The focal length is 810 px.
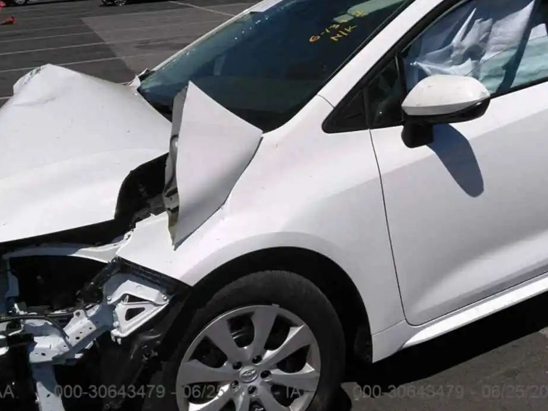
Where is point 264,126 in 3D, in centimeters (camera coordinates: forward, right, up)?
(311, -3, 30)

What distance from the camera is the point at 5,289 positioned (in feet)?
9.66

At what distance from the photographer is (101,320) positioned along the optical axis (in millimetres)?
2696

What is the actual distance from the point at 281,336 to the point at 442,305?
718mm

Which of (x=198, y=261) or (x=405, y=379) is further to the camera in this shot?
(x=405, y=379)

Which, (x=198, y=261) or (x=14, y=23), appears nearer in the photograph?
(x=198, y=261)

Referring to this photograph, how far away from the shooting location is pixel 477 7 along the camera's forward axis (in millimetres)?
3494

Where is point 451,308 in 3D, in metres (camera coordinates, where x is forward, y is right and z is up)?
(3.31, 0.73, -0.42)

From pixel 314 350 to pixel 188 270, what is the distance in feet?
2.04

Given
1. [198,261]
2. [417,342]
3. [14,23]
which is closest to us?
[198,261]

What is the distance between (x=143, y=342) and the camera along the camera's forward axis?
2675 mm

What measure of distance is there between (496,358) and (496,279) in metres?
0.49

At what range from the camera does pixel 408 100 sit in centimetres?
303

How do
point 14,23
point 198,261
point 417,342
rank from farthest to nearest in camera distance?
point 14,23 → point 417,342 → point 198,261

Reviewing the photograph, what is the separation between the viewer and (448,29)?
343 centimetres

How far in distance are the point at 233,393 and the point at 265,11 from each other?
6.97 ft

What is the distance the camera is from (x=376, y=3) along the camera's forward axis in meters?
3.55

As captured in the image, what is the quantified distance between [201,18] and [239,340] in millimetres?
20526

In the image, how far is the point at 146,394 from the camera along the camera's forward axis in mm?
2788

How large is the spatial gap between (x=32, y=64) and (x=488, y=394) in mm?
13970

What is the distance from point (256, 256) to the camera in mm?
2832

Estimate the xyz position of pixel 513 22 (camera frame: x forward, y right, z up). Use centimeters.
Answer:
(359, 108, 83)
